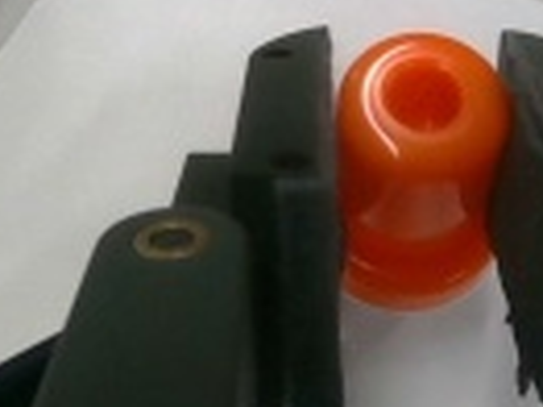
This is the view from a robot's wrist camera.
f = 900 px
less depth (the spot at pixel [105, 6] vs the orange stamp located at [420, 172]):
the orange stamp located at [420, 172]
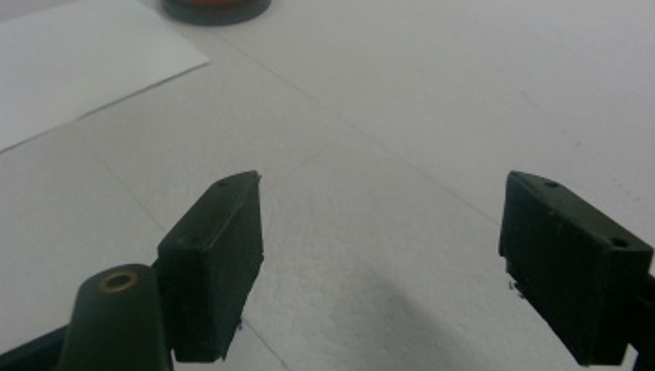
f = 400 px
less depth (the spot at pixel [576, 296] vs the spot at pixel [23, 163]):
the spot at pixel [576, 296]
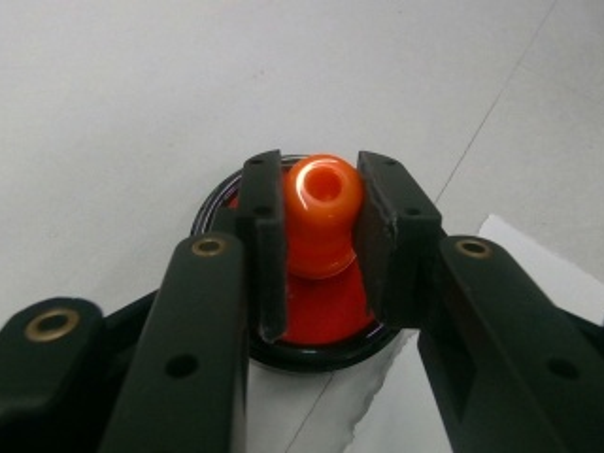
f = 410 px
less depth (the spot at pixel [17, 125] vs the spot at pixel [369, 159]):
the spot at pixel [369, 159]
